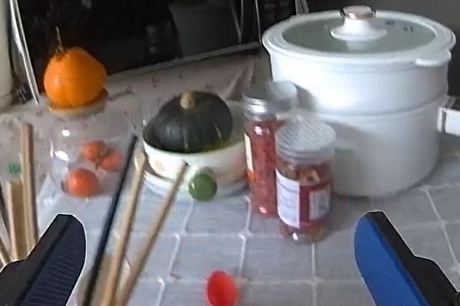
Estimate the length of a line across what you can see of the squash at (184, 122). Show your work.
Real span ≈ 10.4 cm
Opposite edges: (149, 122), (232, 122)
Apparent span = 232 - 149 = 83 px
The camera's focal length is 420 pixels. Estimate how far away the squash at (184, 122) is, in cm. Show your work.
Distance = focal length · real span / apparent span = 420 · 10.4 / 83 = 52.6 cm
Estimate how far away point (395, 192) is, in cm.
44.6
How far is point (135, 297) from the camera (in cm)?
36.2
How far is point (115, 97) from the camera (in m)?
0.58
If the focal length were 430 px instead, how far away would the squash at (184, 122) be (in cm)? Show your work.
Distance = focal length · real span / apparent span = 430 · 10.4 / 83 = 53.9 cm
